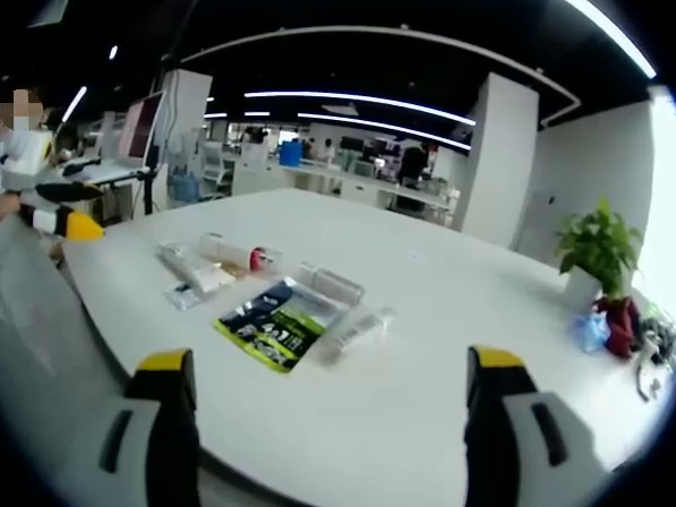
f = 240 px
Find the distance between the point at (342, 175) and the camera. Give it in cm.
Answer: About 273.1 cm.
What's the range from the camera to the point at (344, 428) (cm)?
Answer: About 17.1 cm.
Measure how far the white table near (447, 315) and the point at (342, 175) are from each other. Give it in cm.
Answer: About 257.5 cm.
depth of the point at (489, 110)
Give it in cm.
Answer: About 187.3 cm.
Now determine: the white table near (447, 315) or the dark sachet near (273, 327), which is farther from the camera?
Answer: The white table.
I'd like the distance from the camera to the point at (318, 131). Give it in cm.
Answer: About 524.8 cm.
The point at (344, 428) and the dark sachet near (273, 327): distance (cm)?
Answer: About 15.0 cm.
